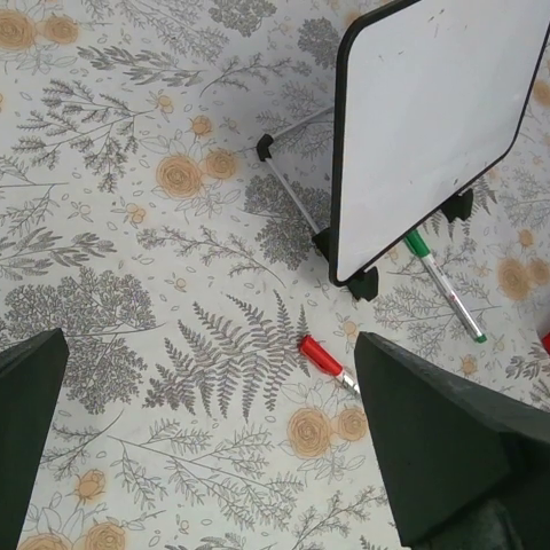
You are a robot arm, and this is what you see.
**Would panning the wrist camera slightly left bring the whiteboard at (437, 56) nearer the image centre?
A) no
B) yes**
A

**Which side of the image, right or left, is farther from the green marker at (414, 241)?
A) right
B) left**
B

